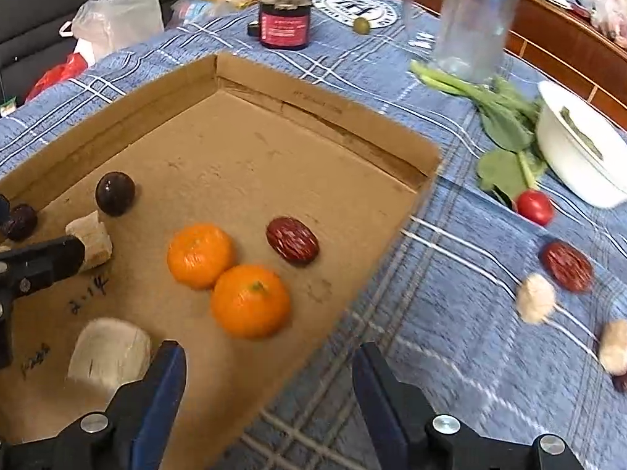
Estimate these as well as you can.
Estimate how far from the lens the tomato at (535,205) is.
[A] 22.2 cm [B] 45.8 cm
[A]
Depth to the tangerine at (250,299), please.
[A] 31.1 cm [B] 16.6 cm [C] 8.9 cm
[B]
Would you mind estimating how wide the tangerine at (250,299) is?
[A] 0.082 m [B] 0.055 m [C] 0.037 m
[C]
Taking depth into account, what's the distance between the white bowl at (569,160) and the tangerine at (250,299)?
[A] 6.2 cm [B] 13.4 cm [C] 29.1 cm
[C]
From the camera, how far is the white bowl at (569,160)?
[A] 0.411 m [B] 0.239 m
[B]
